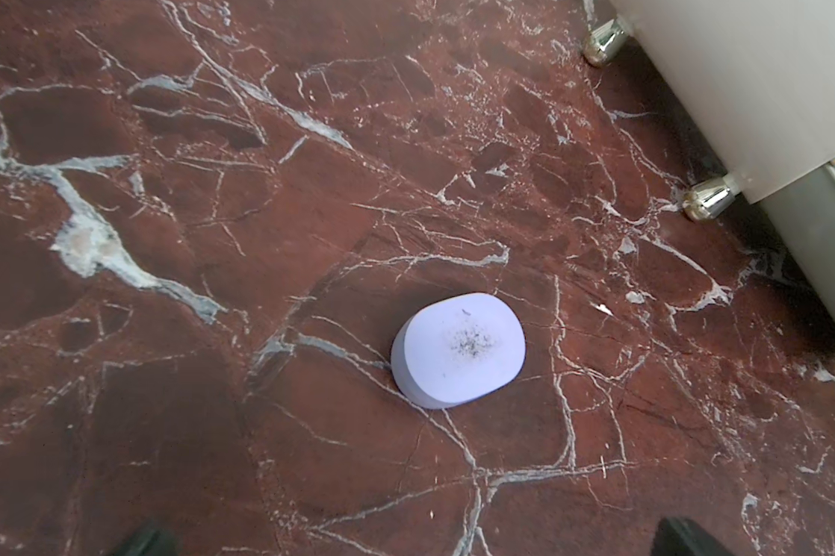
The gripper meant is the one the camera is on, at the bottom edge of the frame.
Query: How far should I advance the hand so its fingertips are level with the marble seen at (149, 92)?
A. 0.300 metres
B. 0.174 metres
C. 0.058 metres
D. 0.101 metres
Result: B
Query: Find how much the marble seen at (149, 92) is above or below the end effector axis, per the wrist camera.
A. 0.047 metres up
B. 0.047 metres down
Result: A
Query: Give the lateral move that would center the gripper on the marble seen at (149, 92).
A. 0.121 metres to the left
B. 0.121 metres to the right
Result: A
